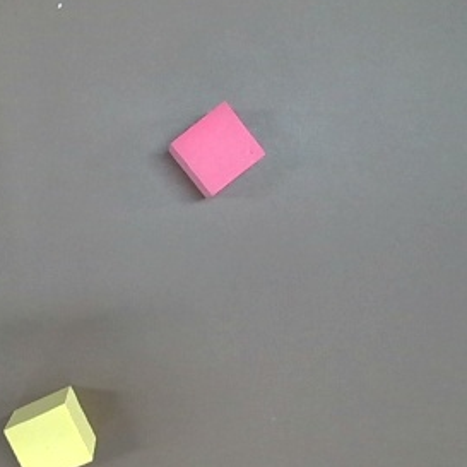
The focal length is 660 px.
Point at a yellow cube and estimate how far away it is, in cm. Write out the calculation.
Position in the image: (50, 437)
Edge pixels: (15, 453), (86, 420)
Size in the image = sqrt((86 - 15)^2 + (453 - 420)^2) = 78 px
Physical size ≈ 7.1 cm
Depth = focal length * physical size / size in the image = 660 * 7.1 / 78 = 60.1 cm
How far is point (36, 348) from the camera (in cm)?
64.9
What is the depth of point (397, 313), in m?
0.642
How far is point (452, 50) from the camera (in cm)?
61.5
